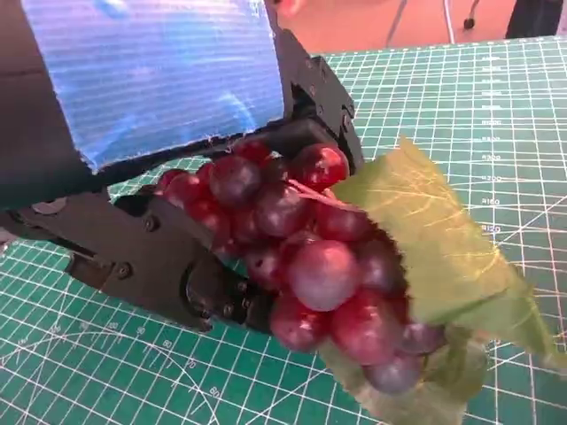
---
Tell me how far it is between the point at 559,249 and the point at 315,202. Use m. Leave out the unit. 0.110
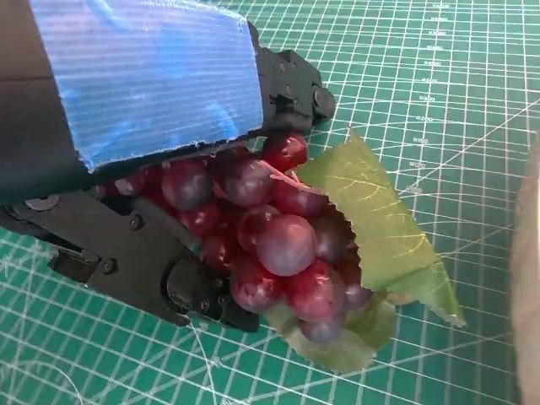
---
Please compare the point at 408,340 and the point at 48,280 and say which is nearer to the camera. point at 408,340
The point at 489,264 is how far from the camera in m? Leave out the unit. 0.139
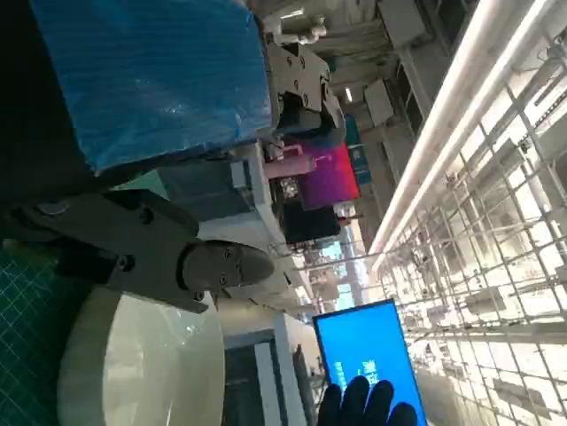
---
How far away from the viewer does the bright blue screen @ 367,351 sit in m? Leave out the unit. 1.393
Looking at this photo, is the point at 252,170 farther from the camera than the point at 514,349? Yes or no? No.
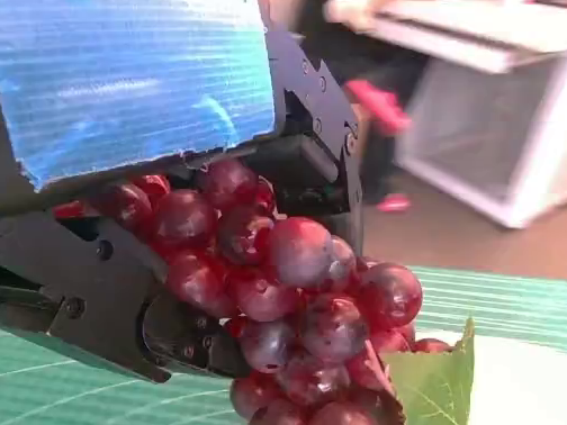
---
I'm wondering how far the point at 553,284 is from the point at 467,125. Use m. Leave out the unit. 1.568
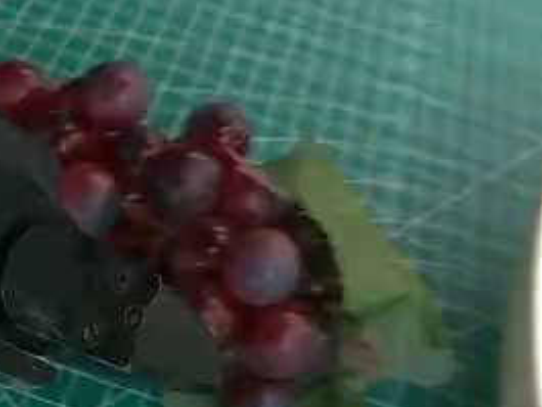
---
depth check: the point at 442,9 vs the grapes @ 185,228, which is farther point at 442,9
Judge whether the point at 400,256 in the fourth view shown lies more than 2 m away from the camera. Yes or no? No.
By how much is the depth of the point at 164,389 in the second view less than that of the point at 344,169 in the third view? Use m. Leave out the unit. 2.005
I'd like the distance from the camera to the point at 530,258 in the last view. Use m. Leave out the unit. 0.210
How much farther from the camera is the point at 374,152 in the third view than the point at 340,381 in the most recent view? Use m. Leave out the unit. 5.339
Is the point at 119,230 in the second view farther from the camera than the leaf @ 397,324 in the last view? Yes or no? No.
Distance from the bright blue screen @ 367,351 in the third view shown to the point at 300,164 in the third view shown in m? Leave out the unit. 1.090
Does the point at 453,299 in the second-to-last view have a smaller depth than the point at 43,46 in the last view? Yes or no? No.
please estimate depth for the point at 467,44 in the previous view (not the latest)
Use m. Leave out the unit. 1.479
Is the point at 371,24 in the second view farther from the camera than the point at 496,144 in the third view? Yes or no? No.
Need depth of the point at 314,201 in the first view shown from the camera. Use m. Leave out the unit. 0.095
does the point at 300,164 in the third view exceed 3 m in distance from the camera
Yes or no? No.
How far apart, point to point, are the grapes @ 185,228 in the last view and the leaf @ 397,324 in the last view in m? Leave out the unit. 0.056
